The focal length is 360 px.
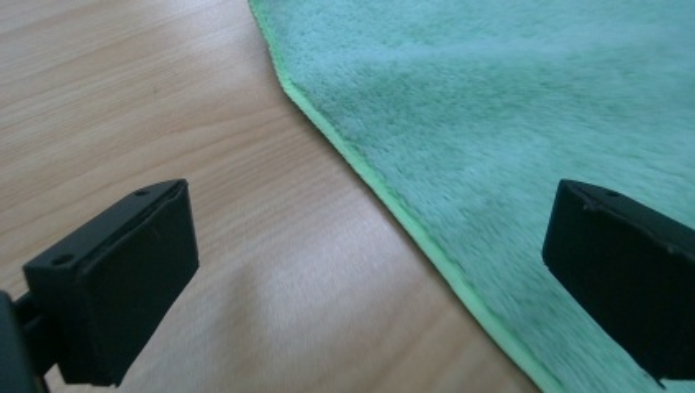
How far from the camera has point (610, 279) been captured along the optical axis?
2.80 inches

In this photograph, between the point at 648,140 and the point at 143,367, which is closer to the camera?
the point at 143,367

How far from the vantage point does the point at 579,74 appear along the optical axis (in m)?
0.167

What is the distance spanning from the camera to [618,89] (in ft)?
0.535

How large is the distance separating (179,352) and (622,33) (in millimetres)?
244

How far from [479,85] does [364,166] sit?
6.8cm

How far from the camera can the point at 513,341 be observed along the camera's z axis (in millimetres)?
113

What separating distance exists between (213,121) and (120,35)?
0.251 ft

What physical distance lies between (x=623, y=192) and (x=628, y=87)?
0.059 m

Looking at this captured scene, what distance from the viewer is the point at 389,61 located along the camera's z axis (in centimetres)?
16.4

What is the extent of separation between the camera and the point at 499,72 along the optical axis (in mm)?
165

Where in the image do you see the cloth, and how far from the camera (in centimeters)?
[526, 107], 15.8 centimeters

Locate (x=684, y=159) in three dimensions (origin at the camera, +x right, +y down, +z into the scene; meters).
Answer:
(0.139, -0.015, 0.146)

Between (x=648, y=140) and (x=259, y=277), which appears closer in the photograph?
(x=259, y=277)

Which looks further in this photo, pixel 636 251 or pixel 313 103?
pixel 313 103

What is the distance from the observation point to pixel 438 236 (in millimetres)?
129

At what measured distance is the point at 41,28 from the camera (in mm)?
175

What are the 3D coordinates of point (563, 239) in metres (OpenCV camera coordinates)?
(0.050, 0.010, 0.083)
